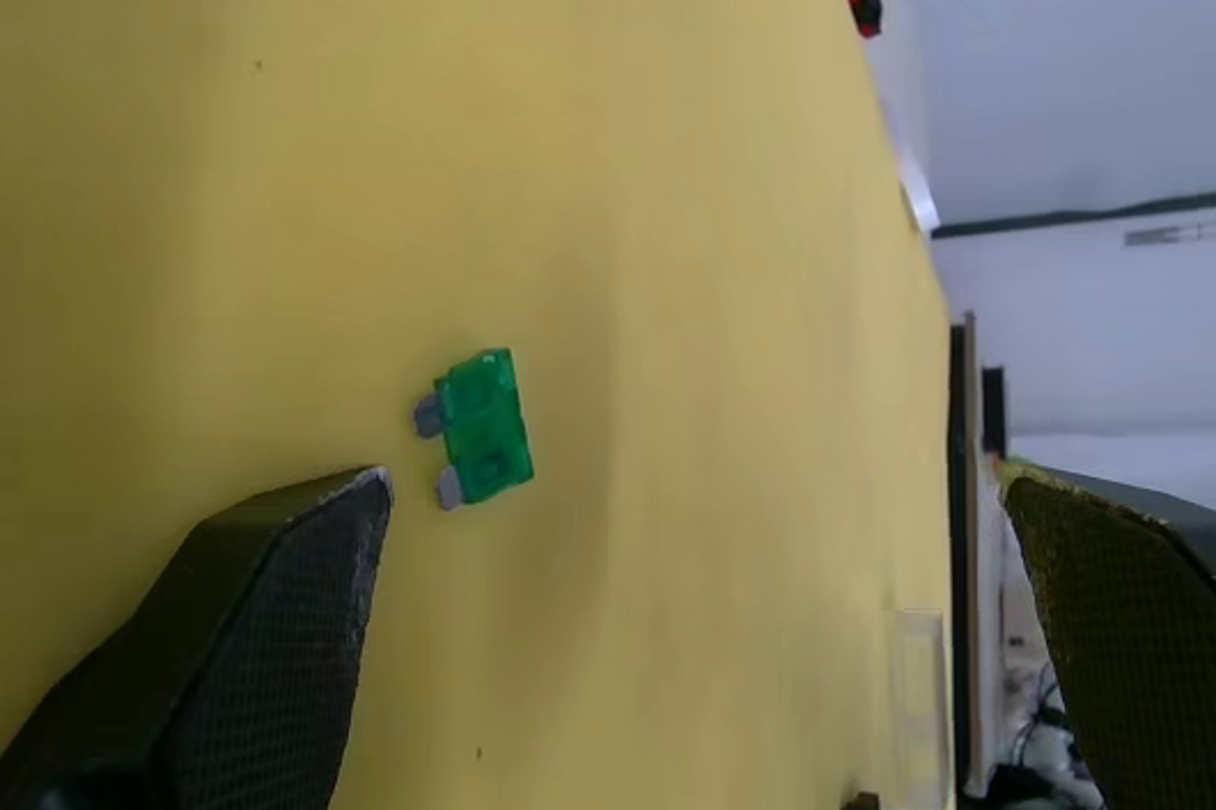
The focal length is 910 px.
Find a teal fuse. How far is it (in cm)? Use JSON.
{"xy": [482, 427], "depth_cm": 11.8}
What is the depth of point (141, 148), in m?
0.082
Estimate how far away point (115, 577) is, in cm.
7.2
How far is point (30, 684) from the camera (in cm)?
6.6
